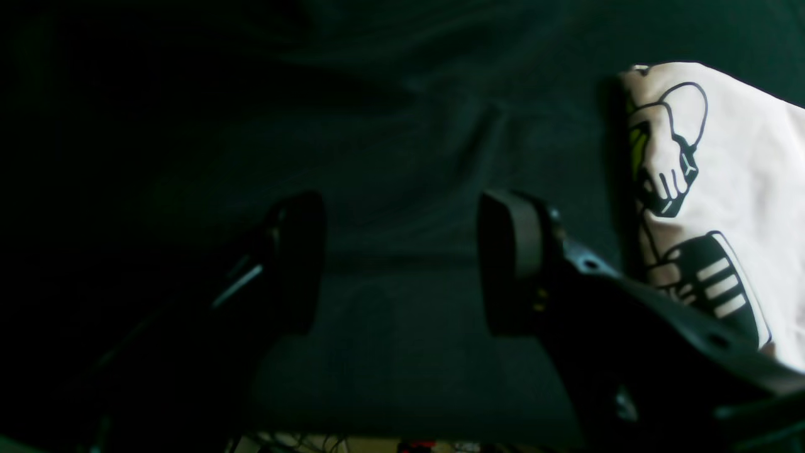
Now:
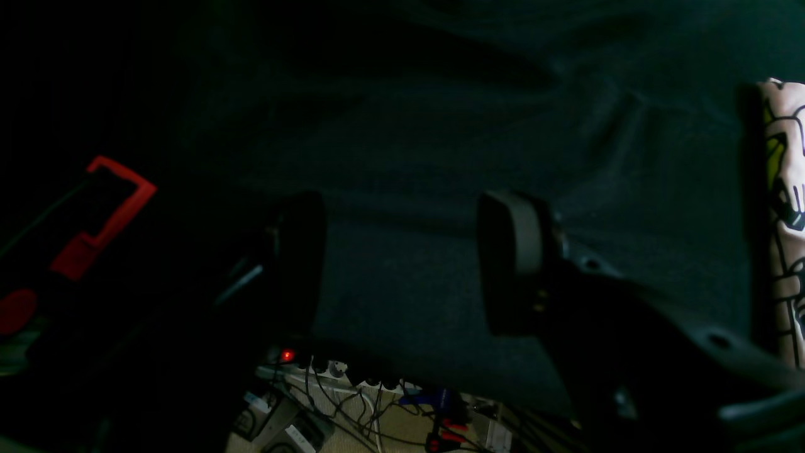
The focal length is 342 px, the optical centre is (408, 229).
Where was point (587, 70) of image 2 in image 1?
[445, 83]
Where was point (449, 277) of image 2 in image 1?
[315, 323]
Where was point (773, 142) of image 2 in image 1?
[636, 132]
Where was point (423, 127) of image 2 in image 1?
[276, 164]
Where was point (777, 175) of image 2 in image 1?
[641, 165]
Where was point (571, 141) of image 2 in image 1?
[435, 158]
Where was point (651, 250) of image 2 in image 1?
hidden
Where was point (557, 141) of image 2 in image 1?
[421, 160]
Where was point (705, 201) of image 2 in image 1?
[574, 201]
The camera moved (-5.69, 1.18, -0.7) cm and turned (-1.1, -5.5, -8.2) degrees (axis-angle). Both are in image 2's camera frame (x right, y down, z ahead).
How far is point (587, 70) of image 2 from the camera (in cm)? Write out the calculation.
Match in image 1: (445, 83)
Lens distortion: small
With the camera's turn undone = (445, 83) rotated by (1.1, 5.5, 8.2) degrees = (501, 82)
Disparity in x = 501 - 587 = -86 px
Pixels from centre = 501 - 408 = 93 px
Depth = (focal length * move right - pixels from centre * move ahead) / disparity = (342 * (-5.69) - 93 * (-0.7)) / (-86) = (-1945.98 - (-65.1)) / (-86) = -1880.88 / (-86) = 21.9 cm
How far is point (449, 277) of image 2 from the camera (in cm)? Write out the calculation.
Match in image 1: (315, 323)
Lens distortion: small
With the camera's turn undone = (315, 323) rotated by (1.1, 5.5, 8.2) degrees = (338, 302)
Disparity in x = 338 - 449 = -111 px
Pixels from centre = 338 - 408 = -70 px
Depth = (focal length * move right - pixels from centre * move ahead) / disparity = (342 * (-5.69) - (-70) * (-0.7)) / (-111) = (-1945.98 - 49) / (-111) = -1994.98 / (-111) = 18.0 cm
